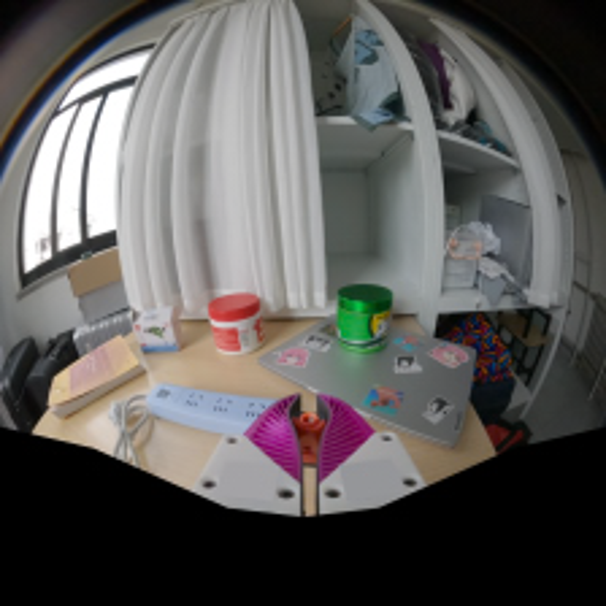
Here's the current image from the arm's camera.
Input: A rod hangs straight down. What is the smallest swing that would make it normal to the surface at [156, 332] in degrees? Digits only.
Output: 87
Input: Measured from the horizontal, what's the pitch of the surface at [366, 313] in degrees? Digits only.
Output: 85
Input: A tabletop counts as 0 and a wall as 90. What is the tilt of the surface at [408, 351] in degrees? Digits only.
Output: 1
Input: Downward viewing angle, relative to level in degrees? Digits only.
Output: 21
